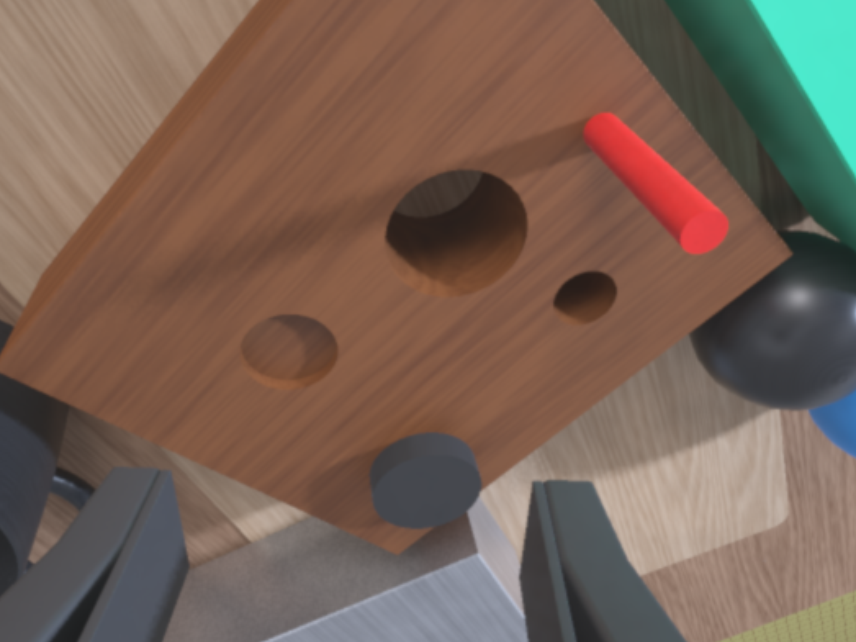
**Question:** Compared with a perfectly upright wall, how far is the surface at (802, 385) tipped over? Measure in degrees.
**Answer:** 68 deg

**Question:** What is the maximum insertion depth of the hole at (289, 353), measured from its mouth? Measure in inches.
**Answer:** 0.2 inches

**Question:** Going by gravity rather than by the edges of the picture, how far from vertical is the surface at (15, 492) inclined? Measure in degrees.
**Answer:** 1 deg

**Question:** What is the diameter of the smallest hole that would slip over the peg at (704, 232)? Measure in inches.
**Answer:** 0.4 inches

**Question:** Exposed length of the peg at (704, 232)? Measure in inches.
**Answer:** 2.1 inches

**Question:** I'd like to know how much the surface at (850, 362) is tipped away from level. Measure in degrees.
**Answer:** 10 deg

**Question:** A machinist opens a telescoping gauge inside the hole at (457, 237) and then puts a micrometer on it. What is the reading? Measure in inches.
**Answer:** 1.6 inches

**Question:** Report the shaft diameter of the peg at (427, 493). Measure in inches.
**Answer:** 1.5 inches

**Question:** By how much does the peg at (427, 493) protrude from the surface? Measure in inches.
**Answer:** 0.4 inches

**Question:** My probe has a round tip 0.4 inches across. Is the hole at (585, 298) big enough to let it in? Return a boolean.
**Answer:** true

